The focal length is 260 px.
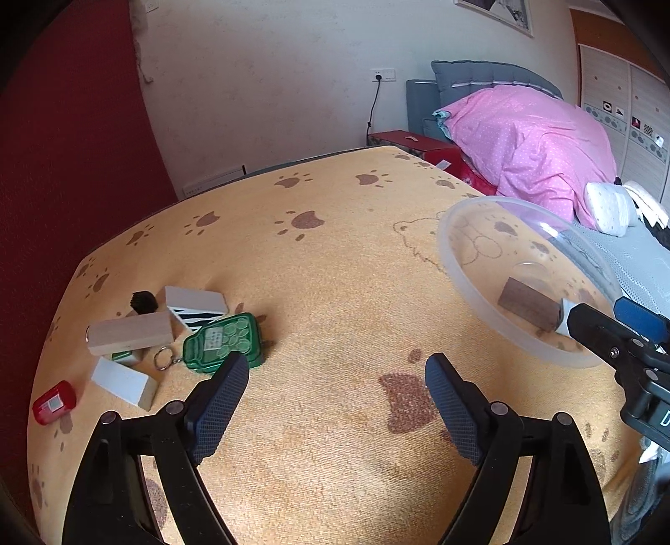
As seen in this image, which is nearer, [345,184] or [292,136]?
[345,184]

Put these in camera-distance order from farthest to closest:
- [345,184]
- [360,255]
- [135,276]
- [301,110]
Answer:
[301,110] → [345,184] → [135,276] → [360,255]

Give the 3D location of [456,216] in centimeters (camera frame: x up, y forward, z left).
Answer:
(6.9, 23.5, -12.3)

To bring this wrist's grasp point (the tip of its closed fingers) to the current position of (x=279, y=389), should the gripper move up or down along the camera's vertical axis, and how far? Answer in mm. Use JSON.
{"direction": "down", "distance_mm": 38}

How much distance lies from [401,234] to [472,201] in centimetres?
9.5

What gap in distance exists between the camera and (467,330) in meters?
0.183

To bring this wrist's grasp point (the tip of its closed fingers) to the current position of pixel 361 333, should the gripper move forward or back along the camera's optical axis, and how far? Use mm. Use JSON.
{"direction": "forward", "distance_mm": 63}

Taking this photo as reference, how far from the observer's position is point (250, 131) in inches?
48.56

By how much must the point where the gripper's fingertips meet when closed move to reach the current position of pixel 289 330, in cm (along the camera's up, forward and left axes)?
(-0.2, 7.1, 3.6)

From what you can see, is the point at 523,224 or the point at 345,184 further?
the point at 345,184

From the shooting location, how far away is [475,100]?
1.082m

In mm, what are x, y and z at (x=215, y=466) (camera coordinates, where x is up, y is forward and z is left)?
(-121, 127, 80)

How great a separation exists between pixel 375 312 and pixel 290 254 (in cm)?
11.4

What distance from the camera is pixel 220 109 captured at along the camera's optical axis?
1.085 m

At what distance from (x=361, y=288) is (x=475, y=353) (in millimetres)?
111

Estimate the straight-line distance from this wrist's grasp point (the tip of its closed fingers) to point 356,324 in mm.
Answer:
71

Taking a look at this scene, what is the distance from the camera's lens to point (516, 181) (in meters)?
0.852

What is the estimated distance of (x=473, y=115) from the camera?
3.394ft

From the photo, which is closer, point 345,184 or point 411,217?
point 411,217

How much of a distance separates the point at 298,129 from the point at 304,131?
37 millimetres

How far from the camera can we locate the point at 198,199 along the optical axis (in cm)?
41.8

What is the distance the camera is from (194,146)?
1166 mm

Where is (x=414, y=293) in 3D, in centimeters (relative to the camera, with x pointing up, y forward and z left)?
(-0.7, 21.5, -6.8)

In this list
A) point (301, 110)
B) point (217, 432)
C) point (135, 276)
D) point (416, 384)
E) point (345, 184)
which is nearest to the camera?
point (217, 432)

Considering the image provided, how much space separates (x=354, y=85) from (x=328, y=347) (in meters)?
1.614

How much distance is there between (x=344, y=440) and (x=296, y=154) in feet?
5.133

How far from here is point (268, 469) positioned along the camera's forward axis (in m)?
0.127
